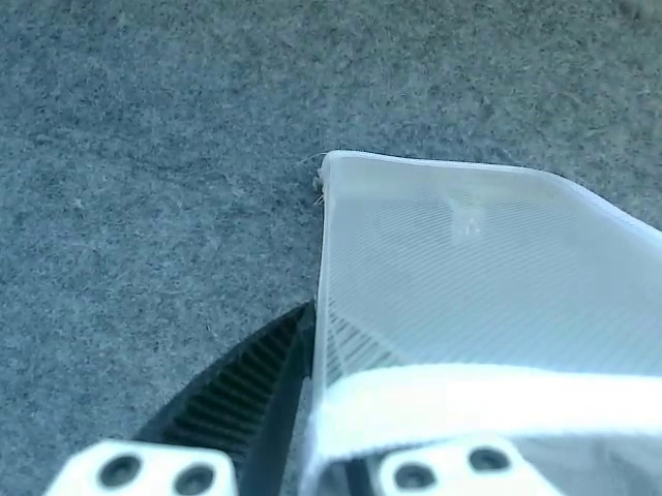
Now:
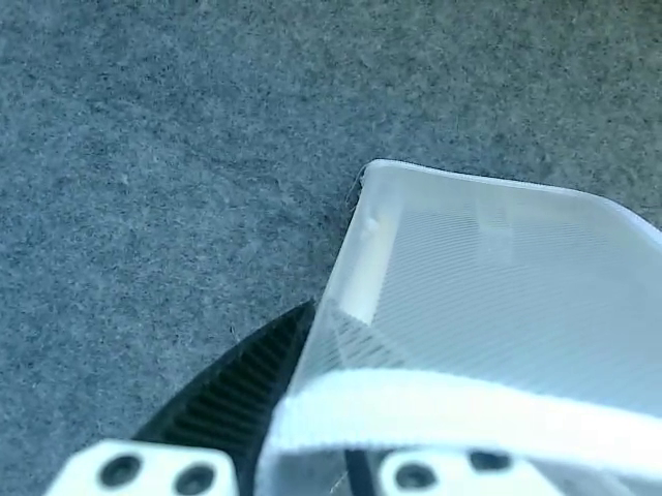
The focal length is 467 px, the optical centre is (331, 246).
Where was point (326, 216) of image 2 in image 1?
[278, 200]
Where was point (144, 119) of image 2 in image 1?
[86, 142]
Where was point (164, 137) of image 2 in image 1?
[109, 156]
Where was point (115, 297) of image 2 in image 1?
[92, 317]
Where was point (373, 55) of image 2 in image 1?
[295, 34]
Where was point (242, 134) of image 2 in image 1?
[182, 138]
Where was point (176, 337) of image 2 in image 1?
[156, 344]
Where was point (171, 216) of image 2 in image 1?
[129, 230]
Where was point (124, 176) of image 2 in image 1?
[78, 200]
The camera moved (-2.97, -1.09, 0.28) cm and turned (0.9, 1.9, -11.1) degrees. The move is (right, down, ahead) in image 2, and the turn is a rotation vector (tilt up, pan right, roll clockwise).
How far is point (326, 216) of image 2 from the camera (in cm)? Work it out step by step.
In image 1: (278, 200)
Lens distortion: small
Without the rotation = (278, 200) rotated by (-0.9, -1.9, 11.1) degrees = (272, 196)
Shift in x = 272 - 326 = -54 px
Pixels from centre = 272 - 331 = -59 px
Depth = (focal length * move right - pixels from centre * move ahead) / shift = (467 * (-2.97) - (-59) * 0.28) / (-54) = (-1386.99 - (-16.52)) / (-54) = -1370.47 / (-54) = 25.4 cm
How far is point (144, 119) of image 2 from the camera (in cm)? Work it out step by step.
In image 1: (86, 142)
Lens distortion: small
Without the rotation = (86, 142) rotated by (-0.9, -1.9, 11.1) degrees = (92, 101)
Shift in x = 92 - 144 = -52 px
Pixels from centre = 92 - 331 = -239 px
Depth = (focal length * move right - pixels from centre * move ahead) / shift = (467 * (-2.97) - (-239) * 0.28) / (-52) = (-1386.99 - (-66.92)) / (-52) = -1320.07 / (-52) = 25.4 cm
